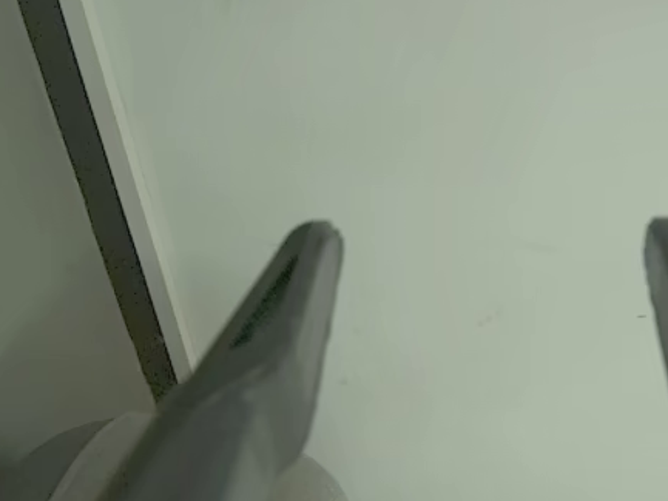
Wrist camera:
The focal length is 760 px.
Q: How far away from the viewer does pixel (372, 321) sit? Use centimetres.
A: Around 87.6 centimetres.
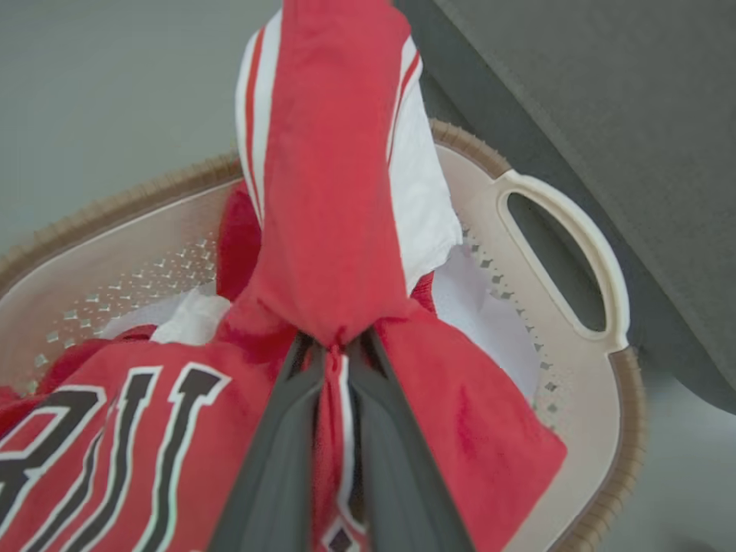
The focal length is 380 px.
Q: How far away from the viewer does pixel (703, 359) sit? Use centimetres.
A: Around 29.2 centimetres.
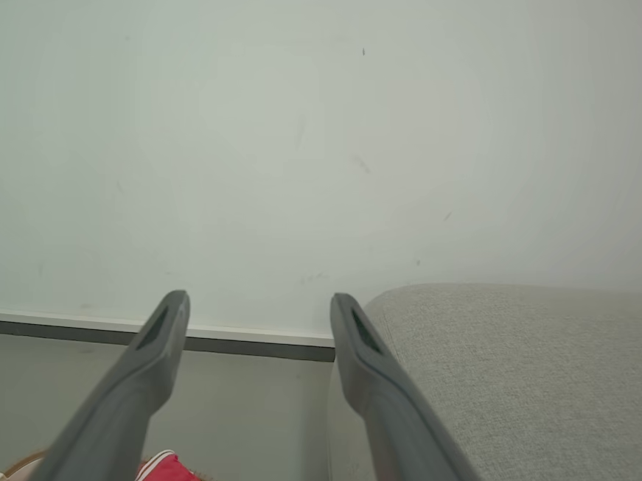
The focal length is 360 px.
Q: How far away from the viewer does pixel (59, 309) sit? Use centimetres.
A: Around 71.1 centimetres.
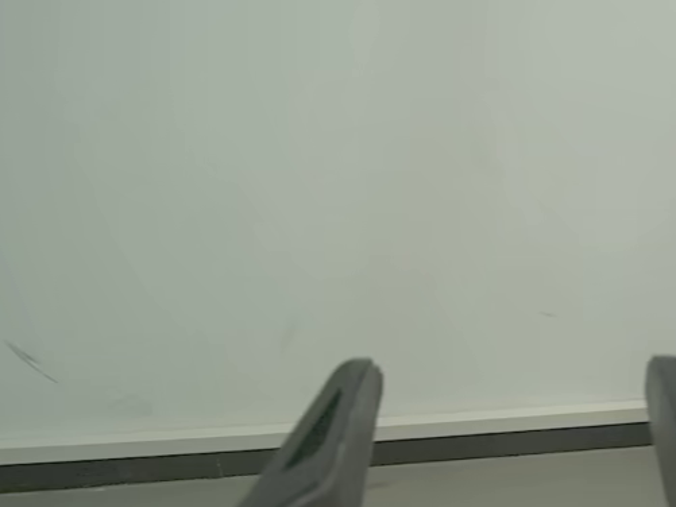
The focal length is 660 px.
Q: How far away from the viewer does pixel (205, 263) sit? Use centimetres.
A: Around 69.6 centimetres.
